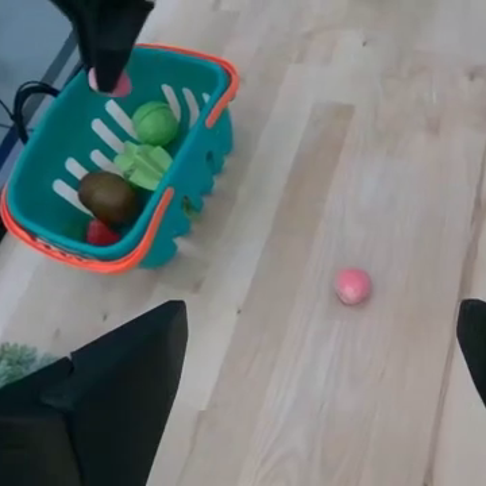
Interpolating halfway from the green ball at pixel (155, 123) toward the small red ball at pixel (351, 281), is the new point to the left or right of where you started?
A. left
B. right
B.
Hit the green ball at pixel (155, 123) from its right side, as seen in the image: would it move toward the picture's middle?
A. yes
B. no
B.
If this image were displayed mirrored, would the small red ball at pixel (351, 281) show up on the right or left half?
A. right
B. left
B.
